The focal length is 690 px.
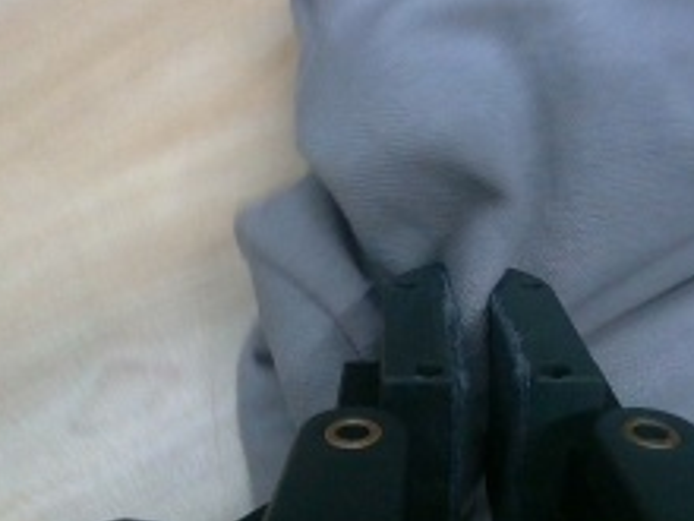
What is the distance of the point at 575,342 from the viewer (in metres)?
0.08

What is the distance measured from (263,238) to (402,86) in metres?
0.03

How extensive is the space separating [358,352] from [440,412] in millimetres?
25

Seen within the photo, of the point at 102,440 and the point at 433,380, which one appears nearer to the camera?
the point at 433,380

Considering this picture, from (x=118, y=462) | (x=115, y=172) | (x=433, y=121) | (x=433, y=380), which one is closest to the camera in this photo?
(x=433, y=380)

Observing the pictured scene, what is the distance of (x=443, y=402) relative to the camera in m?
0.08

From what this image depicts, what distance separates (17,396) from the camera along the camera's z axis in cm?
13.0

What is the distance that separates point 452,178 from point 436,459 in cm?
4.1

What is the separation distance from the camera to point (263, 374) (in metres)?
0.12

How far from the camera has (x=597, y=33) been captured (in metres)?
0.10

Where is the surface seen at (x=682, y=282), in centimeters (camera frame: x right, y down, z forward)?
(5.2, 0.3, 10.2)

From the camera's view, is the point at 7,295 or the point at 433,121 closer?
the point at 433,121

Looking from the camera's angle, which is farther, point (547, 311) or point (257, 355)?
point (257, 355)

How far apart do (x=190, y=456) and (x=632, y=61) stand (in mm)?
96

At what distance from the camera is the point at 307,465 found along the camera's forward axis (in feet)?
0.21

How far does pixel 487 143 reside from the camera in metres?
0.10

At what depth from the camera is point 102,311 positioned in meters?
0.14

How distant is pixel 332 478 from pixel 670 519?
30 mm

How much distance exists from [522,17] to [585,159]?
23 millimetres

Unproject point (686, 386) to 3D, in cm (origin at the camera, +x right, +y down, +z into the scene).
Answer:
(4.9, 1.8, 9.5)

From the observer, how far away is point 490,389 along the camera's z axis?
9.1 cm

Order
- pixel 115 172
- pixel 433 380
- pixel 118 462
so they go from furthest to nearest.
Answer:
pixel 115 172
pixel 118 462
pixel 433 380

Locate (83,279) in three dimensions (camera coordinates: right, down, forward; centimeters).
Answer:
(-5.2, 0.4, 13.9)
